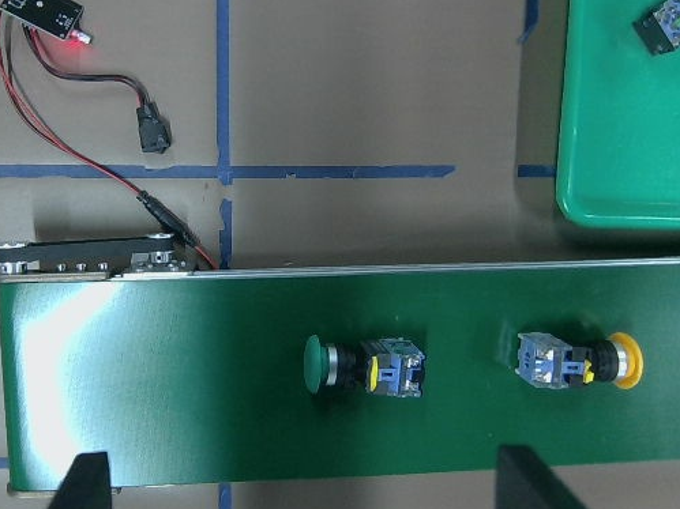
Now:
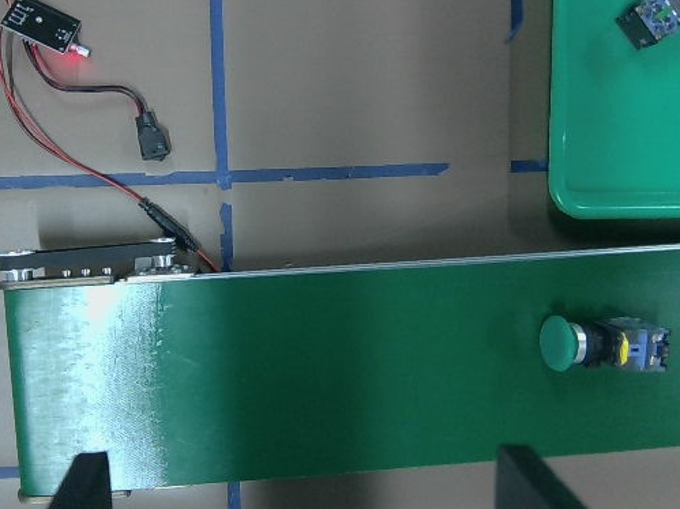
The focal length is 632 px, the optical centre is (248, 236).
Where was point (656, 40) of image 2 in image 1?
[673, 47]
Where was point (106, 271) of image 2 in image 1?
[102, 266]
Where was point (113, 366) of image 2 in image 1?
[107, 363]
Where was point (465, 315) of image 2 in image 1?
[465, 323]
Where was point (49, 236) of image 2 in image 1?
[44, 226]
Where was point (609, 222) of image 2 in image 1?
[615, 231]
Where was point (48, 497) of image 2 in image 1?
[40, 492]
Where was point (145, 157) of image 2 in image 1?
[144, 149]
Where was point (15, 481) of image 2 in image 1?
[4, 472]
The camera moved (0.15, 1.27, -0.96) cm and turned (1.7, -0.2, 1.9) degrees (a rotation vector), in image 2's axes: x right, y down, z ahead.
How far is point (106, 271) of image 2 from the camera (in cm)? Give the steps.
Same point in image 1: (102, 266)
Lens distortion: small
Corrected for the turn = (102, 266) rotated by (-1.7, 0.2, -1.9) degrees = (105, 290)
Shift in y = 290 - 271 = 19 px
Pixels from centre = 290 - 236 = 54 px
Depth = (focal length × move down - pixels from centre × move ahead) / shift = (632 × 1.27 - 54 × (-0.96)) / 19 = (802.64 - (-51.84)) / 19 = 854.48 / 19 = 45.0 cm
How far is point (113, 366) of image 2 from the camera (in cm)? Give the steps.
Same point in image 1: (107, 363)
Lens distortion: small
Corrected for the turn = (107, 363) rotated by (-1.7, 0.2, -1.9) degrees = (113, 387)
Shift in y = 387 - 366 = 21 px
Pixels from centre = 387 - 236 = 151 px
Depth = (focal length × move down - pixels from centre × move ahead) / shift = (632 × 1.27 - 151 × (-0.96)) / 21 = (802.64 - (-144.96)) / 21 = 947.6 / 21 = 45.1 cm
